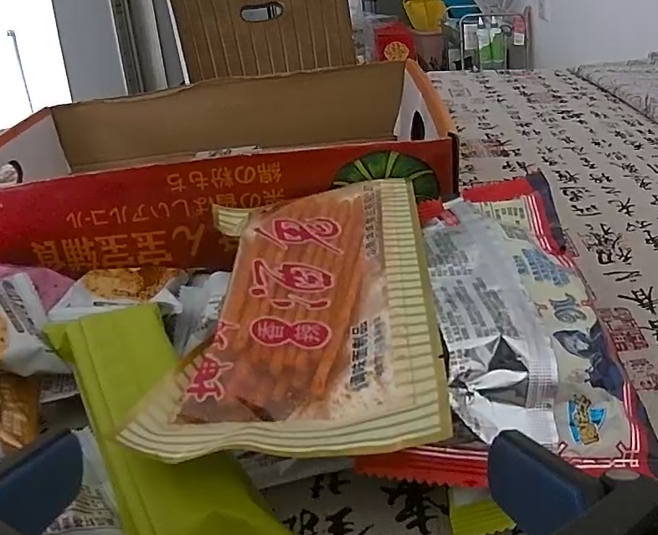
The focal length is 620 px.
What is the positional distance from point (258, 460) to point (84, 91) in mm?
3118

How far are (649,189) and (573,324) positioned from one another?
0.855ft

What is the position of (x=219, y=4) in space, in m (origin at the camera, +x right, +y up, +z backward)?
(-0.228, 0.568, -1.246)

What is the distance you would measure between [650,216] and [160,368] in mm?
312

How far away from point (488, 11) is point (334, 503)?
8.350 ft

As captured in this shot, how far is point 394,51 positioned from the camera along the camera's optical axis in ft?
6.355

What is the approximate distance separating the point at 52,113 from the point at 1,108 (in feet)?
8.853

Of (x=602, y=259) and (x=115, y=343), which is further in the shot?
(x=602, y=259)

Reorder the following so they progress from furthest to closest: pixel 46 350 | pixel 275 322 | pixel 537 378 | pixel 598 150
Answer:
1. pixel 598 150
2. pixel 46 350
3. pixel 275 322
4. pixel 537 378

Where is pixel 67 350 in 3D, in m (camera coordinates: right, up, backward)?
(-0.104, -0.033, -0.233)

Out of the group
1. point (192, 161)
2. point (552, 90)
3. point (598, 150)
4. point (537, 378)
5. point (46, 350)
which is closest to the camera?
point (537, 378)

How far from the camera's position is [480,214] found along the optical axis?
0.252m

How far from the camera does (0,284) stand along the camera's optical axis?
0.817 feet

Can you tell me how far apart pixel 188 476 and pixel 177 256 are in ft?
0.582

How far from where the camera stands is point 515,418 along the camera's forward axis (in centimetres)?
16.8

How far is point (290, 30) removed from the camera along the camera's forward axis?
1284 mm

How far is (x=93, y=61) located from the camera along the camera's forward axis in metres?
3.019

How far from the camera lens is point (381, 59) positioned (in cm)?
196.6

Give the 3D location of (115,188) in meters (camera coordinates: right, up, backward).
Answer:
(-0.110, 0.042, -0.310)

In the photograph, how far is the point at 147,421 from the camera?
0.581 ft

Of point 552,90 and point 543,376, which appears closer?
point 543,376

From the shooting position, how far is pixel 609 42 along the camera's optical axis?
1.368m
